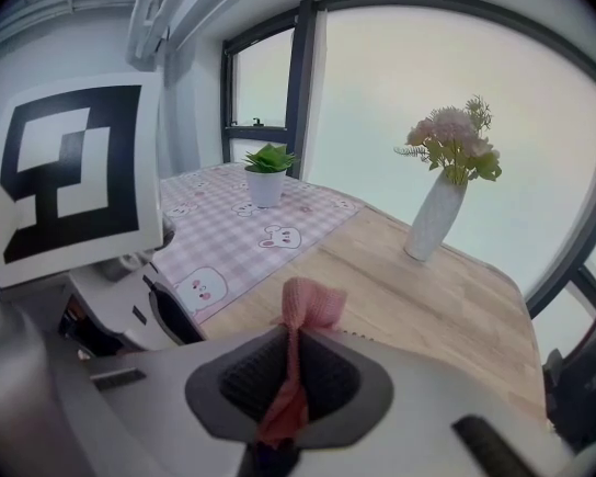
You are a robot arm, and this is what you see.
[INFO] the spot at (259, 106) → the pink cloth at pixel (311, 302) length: 60.8 inches.
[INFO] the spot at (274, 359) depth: 3.1 inches.
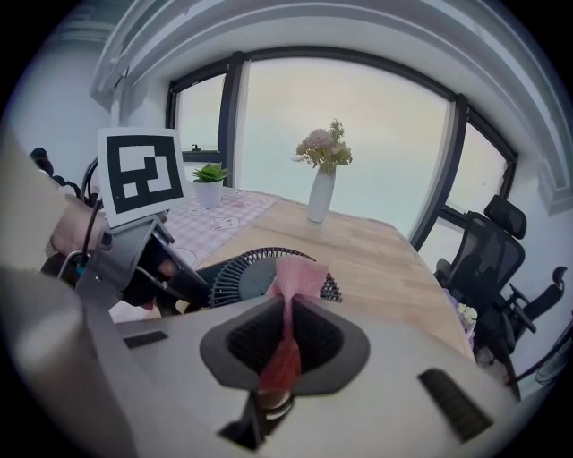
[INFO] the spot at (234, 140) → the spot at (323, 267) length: 49.4 inches.
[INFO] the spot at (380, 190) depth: 33.3 inches.
